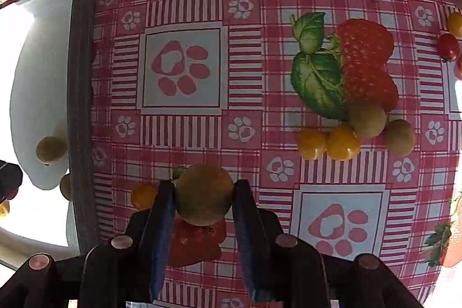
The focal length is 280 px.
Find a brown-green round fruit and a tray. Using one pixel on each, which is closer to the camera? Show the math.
Brown-green round fruit: at (202, 194), depth ≈ 11.1 cm
Tray: at (80, 63), depth ≈ 21.7 cm
Depths: 11.1 < 21.7
Answer: brown-green round fruit
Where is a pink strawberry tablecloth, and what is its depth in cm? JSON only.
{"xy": [182, 68], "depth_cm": 21.1}
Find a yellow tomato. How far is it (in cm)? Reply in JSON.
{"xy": [144, 195], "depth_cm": 20.2}
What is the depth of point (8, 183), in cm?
15.8
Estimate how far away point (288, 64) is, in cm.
19.0
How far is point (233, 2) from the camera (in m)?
0.202
